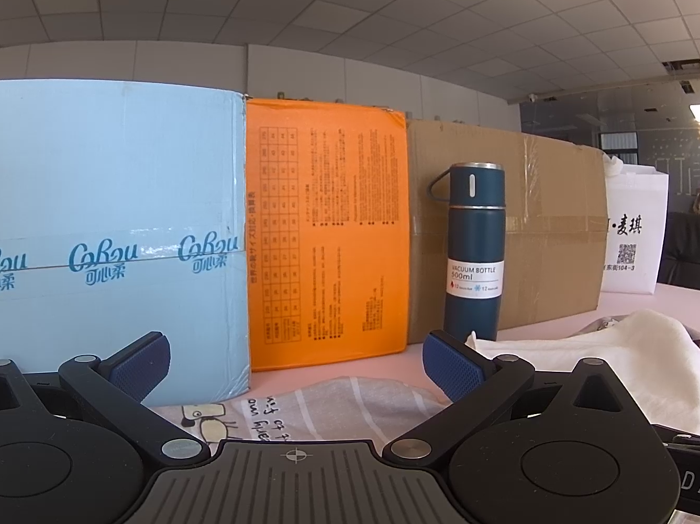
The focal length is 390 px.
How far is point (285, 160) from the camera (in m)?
0.384
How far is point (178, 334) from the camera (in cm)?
29.4
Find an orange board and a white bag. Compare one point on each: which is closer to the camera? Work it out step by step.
Orange board: pixel (326, 168), depth ≈ 39.5 cm
White bag: pixel (635, 246), depth ≈ 55.9 cm
Depths: 39.5 < 55.9
Closer: orange board
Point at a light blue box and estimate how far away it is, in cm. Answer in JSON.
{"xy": [53, 220], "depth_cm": 23.5}
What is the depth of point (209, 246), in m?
0.306
